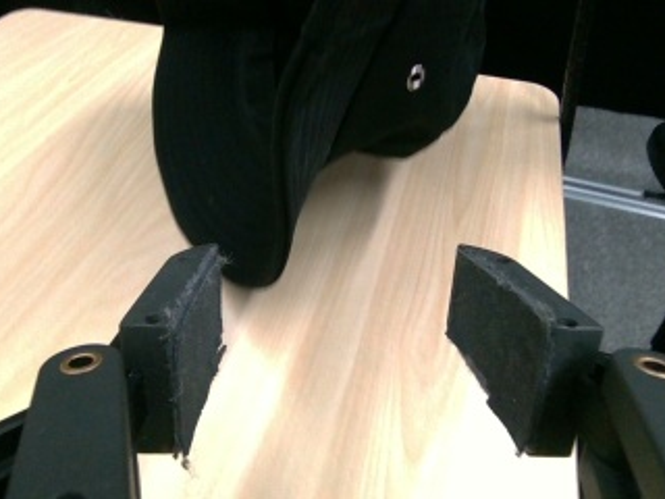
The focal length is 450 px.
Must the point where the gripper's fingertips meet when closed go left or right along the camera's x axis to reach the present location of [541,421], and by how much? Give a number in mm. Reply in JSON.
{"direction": "right", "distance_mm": 33}

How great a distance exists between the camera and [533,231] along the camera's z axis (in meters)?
0.300

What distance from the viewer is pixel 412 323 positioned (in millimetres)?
249

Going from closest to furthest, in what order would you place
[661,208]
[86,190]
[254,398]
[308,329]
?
[254,398], [308,329], [86,190], [661,208]

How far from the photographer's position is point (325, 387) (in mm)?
222

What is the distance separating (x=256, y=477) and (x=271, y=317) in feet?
0.268

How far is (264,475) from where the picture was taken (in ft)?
0.635

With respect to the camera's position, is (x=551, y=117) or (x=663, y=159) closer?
(x=663, y=159)

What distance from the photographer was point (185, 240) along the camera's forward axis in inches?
10.99

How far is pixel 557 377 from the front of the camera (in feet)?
0.243

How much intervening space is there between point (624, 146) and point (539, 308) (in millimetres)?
1718

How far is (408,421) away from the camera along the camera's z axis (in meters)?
0.214

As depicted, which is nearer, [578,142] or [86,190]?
[86,190]

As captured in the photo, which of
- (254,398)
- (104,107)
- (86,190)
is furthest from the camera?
(104,107)

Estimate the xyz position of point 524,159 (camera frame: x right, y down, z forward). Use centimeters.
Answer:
(14.4, -6.8, 35.1)

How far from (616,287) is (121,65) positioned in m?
1.157

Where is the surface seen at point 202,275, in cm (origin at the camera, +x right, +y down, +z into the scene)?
(-2.6, 0.5, 8.7)

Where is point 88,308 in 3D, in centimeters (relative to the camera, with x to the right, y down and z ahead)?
(-13.8, 3.3, 24.2)

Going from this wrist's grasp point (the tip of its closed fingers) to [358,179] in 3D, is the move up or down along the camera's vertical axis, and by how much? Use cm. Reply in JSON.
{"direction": "up", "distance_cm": 5.7}

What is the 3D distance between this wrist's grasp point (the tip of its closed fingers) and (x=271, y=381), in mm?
128

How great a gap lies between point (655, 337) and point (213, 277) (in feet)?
1.791

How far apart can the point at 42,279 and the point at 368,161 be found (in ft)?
0.766

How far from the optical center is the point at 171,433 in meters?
0.072

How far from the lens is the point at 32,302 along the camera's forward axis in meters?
0.242

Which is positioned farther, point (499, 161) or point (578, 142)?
point (578, 142)

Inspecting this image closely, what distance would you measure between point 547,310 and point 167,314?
0.203ft

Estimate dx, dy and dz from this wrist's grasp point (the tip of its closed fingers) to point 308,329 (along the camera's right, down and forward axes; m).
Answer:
(-0.015, 0.037, 0.130)
